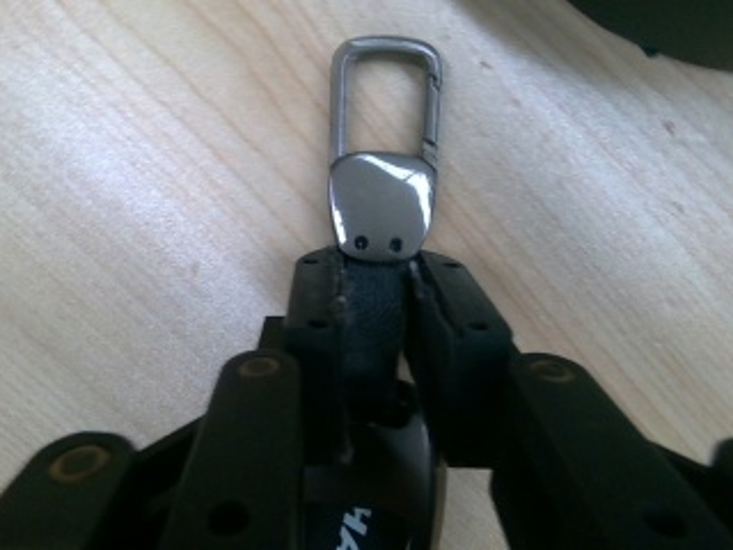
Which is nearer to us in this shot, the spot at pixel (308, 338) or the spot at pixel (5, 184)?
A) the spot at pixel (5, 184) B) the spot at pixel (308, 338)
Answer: B
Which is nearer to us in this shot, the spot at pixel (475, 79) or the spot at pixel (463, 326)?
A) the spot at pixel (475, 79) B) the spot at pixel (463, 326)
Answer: B
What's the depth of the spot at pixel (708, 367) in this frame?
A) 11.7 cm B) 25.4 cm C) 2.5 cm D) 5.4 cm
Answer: A
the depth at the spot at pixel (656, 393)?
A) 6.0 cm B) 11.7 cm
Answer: B
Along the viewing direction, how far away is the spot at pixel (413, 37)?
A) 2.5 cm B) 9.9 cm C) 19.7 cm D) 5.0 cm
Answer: B
